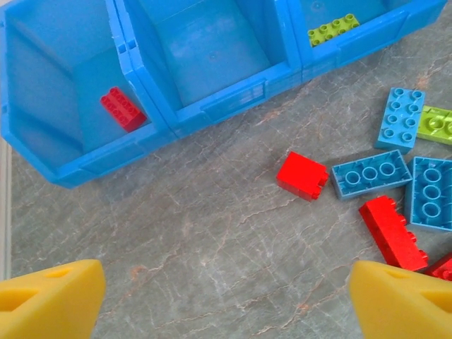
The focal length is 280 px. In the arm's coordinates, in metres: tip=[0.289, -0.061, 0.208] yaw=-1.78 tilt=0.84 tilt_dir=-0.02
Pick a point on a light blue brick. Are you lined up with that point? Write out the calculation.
Light blue brick: pixel (397, 133)
Going straight down, the gripper lands at: (270, 274)
Offset right in the picture: about 0.134 m
Offset up in the picture: about 0.128 m
Picture right, in the arm's axes = (cos(yaw), sin(yaw)) = (cos(-1.78), sin(-1.78)) = (-0.208, -0.978)
Picture up, in the arm's axes = (-sin(yaw), cos(yaw)) = (0.978, -0.208)
Move = offset right * picture right + offset up * picture up = 0.134 * (-0.208, -0.978) + 0.128 * (0.978, -0.208) = (0.097, -0.158) m
New position = tip + move = (0.289, -0.061) + (0.097, -0.158) = (0.386, -0.219) m
Distance to move = sqrt(0.097^2 + (-0.158)^2) = 0.185 m
Lined up (within 0.02 m)? 0.185 >= 0.02, so no
